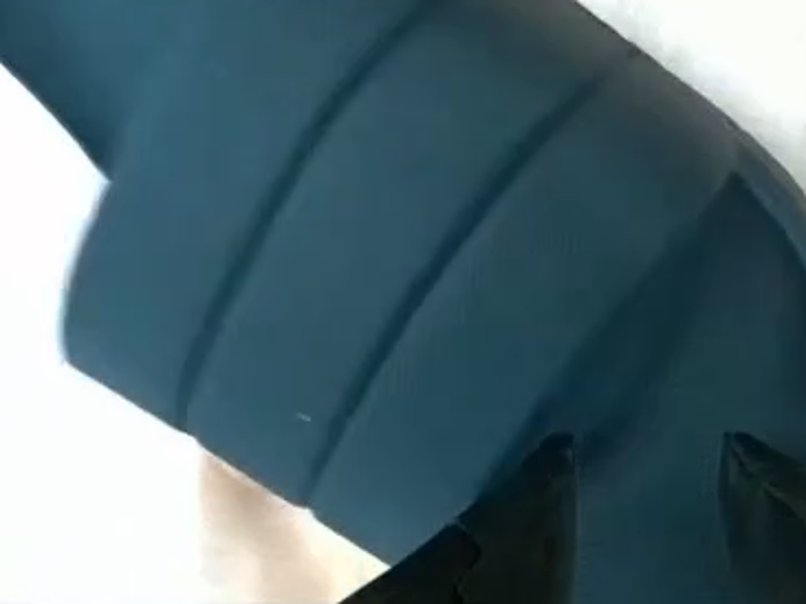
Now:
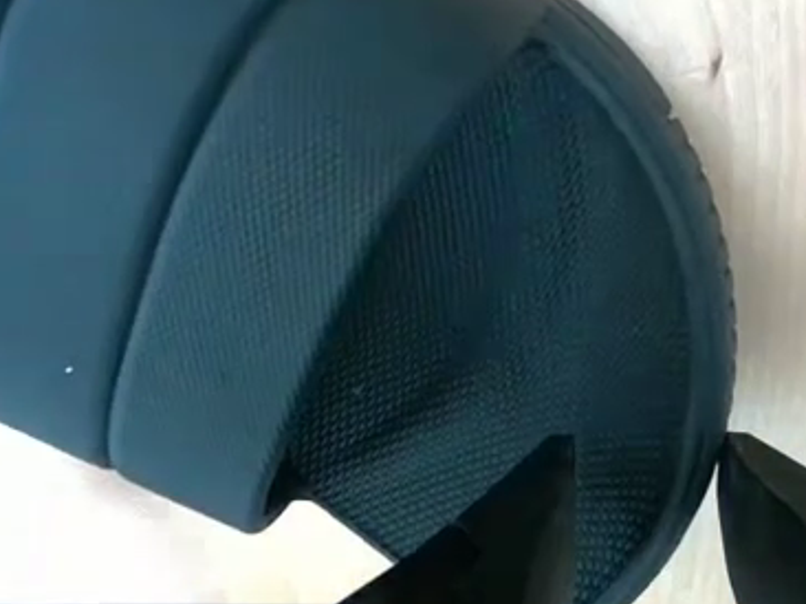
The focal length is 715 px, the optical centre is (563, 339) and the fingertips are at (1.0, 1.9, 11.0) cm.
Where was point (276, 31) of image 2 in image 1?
[542, 158]
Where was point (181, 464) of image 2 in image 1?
[377, 512]
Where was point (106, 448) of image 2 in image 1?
[311, 491]
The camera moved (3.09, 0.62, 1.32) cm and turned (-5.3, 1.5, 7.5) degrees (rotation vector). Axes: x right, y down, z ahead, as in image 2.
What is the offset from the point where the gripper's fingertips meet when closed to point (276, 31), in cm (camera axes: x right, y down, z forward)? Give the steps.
Match in image 1: (542, 158)
Lens distortion: small
Without the rotation = (542, 158) rotated by (5.3, -1.5, -7.5) degrees = (494, 91)
Parallax in x = 494 − 276 = 218 px
Pixels from centre = 494 − 563 = -69 px
Depth = (focal length × move right − pixels from centre × move ahead) / parallax = (715 × 3.09 − (-69) × 1.32) / 218 = (2209.35 − (-91.08)) / 218 = 2300.43 / 218 = 10.6 cm
Right of the camera = (x − centre x) × depth / focal length = (276 − 563) × 10.6 / 715 = -4.3 cm
Down from the camera = (y − centre y) × depth / focal length = (31 − 339) × 10.6 / 715 = -4.6 cm
From the fingertips = (right, down, depth) − fingertips = (-4.3, -4.6, 10.6) − (1.0, 1.9, 11.0) = (-5.3, -6.5, -0.4) cm
Between the fingers? no
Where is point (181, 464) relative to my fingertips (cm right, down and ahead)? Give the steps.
Match in image 1: (377, 512)
Lens distortion: small
Without the rotation = (377, 512) rotated by (5.3, -1.5, -7.5) degrees = (380, 468)
Parallax in x = 380 − 181 = 199 px
Pixels from centre = 380 − 563 = -183 px
Depth = (focal length × move right − pixels from centre × move ahead) / parallax = (715 × 3.09 − (-183) × 1.32) / 199 = (2209.35 − (-241.56)) / 199 = 2450.91 / 199 = 12.3 cm
Right of the camera = (x − centre x) × depth / focal length = (181 − 563) × 12.3 / 715 = -6.6 cm
Down from the camera = (y − centre y) × depth / focal length = (464 − 339) × 12.3 / 715 = 2.2 cm
From the fingertips = (right, down, depth) − fingertips = (-6.6, 2.2, 12.3) − (1.0, 1.9, 11.0) = (-7.6, 0.3, 1.3) cm
Between the fingers? no
